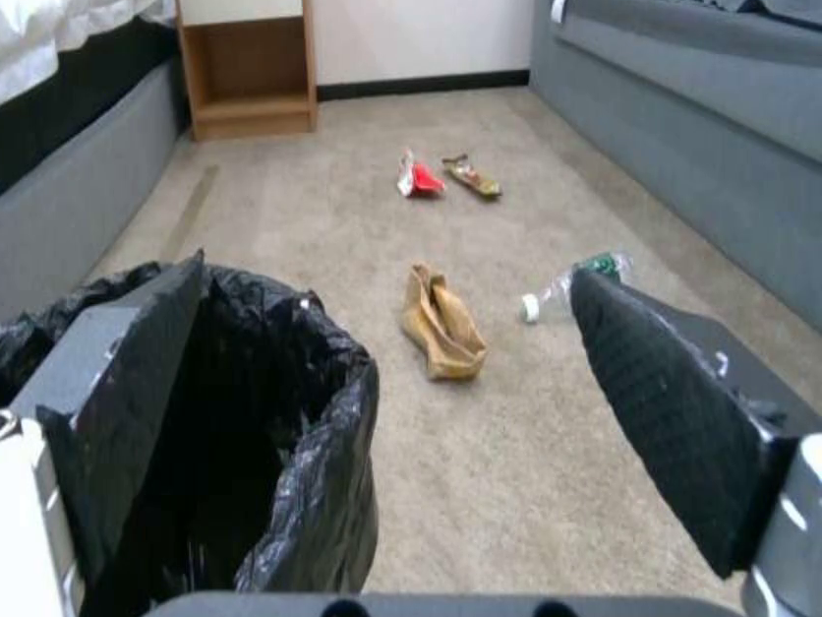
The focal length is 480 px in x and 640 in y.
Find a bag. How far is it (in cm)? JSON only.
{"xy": [437, 318], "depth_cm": 72.8}
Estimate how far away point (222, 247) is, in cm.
102.4
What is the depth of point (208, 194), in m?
1.24
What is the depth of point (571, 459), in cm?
56.9
